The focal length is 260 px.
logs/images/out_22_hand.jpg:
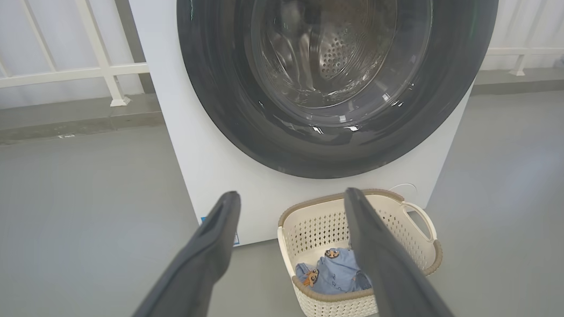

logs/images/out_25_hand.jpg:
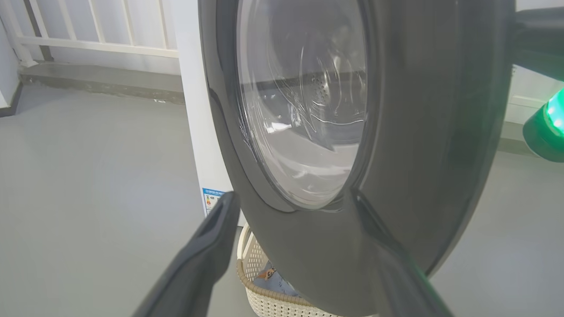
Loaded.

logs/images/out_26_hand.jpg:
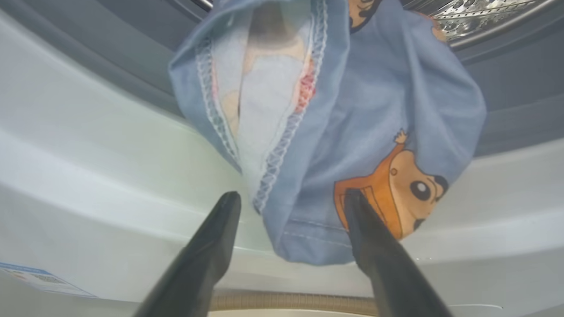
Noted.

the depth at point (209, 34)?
roughly 9.0 cm
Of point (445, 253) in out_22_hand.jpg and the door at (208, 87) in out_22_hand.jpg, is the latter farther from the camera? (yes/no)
no
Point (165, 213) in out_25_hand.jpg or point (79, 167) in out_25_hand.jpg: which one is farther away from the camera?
point (79, 167) in out_25_hand.jpg
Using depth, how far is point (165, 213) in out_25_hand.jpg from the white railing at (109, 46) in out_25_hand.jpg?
roughly 108.3 cm
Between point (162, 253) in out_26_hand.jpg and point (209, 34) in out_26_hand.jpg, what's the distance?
roughly 15.4 cm
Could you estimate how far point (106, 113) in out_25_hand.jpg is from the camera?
roughly 127.7 cm
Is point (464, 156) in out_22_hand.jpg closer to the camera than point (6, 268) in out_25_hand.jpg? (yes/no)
no
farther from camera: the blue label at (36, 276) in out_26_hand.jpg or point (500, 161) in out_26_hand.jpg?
the blue label at (36, 276) in out_26_hand.jpg
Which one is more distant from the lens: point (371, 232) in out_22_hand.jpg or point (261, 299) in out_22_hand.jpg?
point (261, 299) in out_22_hand.jpg
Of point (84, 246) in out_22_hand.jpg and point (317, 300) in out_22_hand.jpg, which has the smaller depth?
point (317, 300) in out_22_hand.jpg
